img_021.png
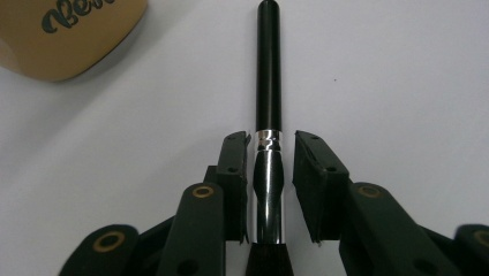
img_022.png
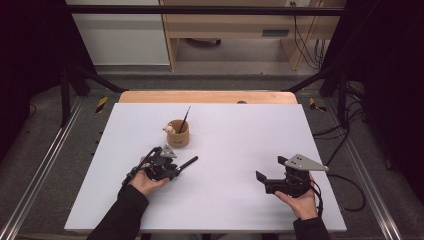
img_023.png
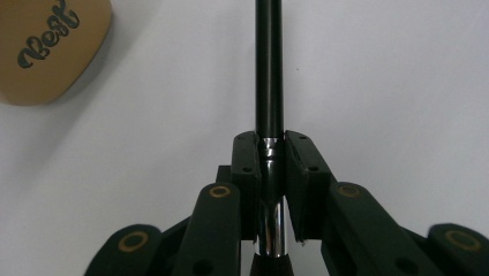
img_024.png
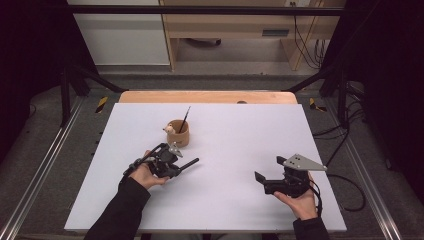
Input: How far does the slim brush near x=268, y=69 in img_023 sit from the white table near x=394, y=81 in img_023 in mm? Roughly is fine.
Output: 85mm
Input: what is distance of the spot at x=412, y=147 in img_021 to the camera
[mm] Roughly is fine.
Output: 117mm
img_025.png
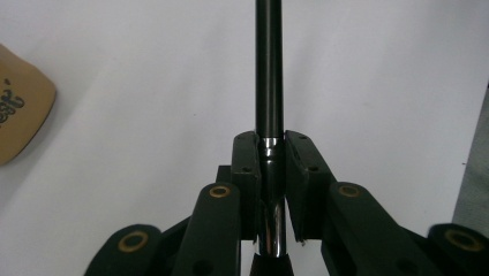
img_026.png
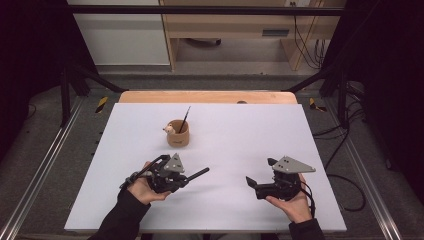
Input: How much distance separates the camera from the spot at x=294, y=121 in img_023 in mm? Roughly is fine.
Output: 132mm
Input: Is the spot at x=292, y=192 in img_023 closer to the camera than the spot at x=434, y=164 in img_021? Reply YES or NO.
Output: YES
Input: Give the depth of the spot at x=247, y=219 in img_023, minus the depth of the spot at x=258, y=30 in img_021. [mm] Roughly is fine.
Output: -50mm
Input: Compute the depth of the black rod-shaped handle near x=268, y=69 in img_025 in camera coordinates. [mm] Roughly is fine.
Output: 88mm
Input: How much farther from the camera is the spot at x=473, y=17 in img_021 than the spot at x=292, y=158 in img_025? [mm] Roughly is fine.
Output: 56mm
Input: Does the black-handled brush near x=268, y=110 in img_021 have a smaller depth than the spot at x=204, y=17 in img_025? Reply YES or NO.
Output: YES
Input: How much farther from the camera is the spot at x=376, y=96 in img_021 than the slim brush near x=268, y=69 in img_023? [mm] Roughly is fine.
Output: 37mm
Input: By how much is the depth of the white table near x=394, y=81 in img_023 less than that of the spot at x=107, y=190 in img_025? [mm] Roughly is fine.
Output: 36mm
